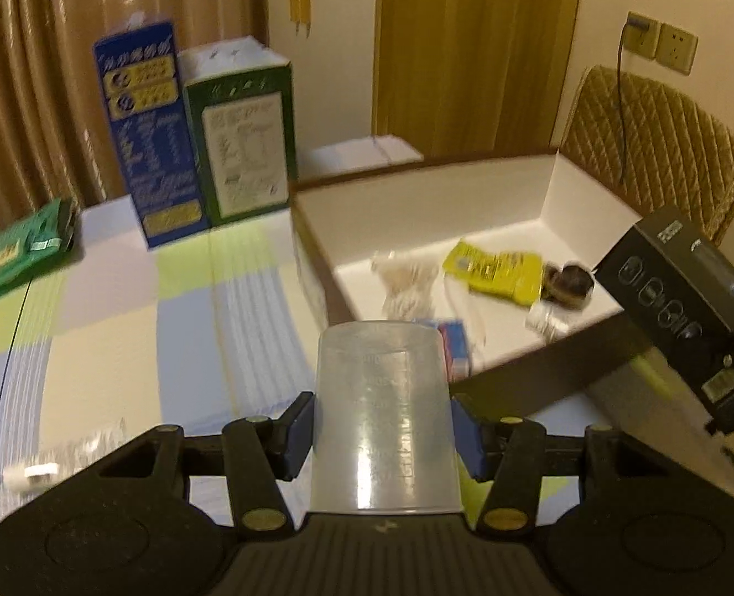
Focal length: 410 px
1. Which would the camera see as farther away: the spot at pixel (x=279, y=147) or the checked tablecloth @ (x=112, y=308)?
the spot at pixel (x=279, y=147)
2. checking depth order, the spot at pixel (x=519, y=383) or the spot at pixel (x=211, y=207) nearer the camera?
the spot at pixel (x=519, y=383)
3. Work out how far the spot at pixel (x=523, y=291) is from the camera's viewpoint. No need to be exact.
414 mm
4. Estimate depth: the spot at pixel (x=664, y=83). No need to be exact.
568 mm
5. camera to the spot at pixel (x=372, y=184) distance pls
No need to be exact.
401 mm
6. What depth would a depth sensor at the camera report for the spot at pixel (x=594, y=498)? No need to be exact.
59 mm
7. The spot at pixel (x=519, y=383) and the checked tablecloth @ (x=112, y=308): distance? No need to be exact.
431 mm
